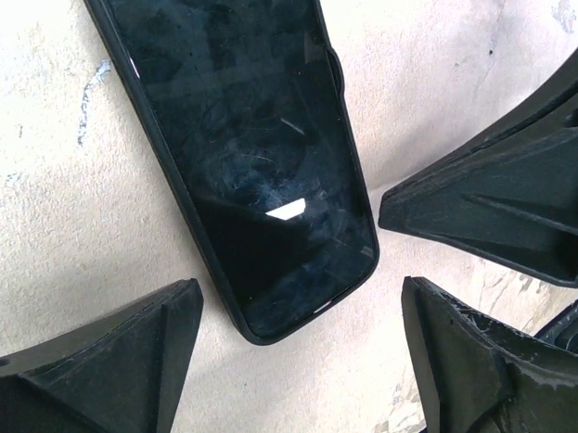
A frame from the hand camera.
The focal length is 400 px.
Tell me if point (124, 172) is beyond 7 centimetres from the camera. Yes.
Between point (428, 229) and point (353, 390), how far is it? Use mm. I'd say 107 millimetres.
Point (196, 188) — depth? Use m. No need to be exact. Its depth is about 0.14 metres.
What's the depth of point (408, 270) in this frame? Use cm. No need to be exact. I'd say 22 centimetres.
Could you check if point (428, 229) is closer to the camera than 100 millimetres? No.
